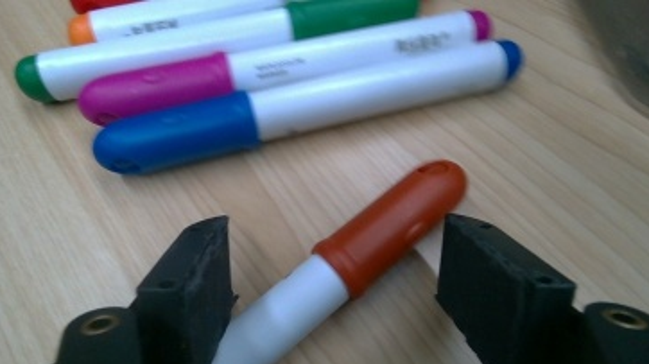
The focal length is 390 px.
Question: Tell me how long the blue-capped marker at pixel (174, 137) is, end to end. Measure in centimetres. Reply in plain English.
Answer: The true length of the blue-capped marker at pixel (174, 137), not its pixel size, is 13 centimetres.

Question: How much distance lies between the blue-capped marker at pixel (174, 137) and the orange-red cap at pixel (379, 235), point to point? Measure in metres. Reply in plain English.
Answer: In the real scene, the blue-capped marker at pixel (174, 137) and the orange-red cap at pixel (379, 235) are separated by 0.06 metres, point to point.

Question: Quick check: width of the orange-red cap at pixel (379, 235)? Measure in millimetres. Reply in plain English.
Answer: The orange-red cap at pixel (379, 235) has a width of 15 millimetres.

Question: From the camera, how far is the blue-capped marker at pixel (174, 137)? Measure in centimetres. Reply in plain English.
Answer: Along the camera's viewing axis, the blue-capped marker at pixel (174, 137) is 11 centimetres out.

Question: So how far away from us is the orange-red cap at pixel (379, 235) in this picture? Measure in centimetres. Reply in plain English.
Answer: The orange-red cap at pixel (379, 235) lies at roughly 10 centimetres from the camera.

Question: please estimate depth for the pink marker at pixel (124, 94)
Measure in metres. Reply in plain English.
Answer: The distance between the lens and the pink marker at pixel (124, 94) is 0.11 metres.

